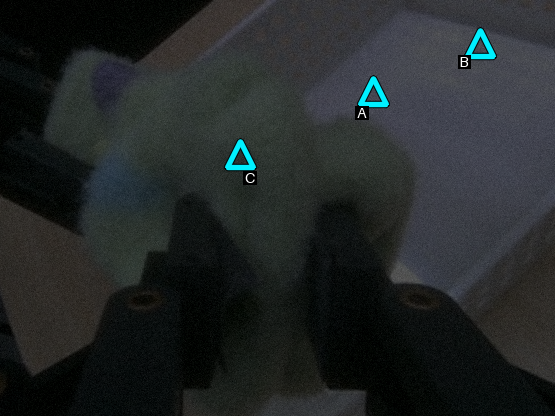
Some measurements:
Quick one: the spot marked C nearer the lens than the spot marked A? yep
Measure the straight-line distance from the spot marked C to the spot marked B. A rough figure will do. Looks like 0.31 m.
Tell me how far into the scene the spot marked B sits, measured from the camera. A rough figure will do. 0.34 m.
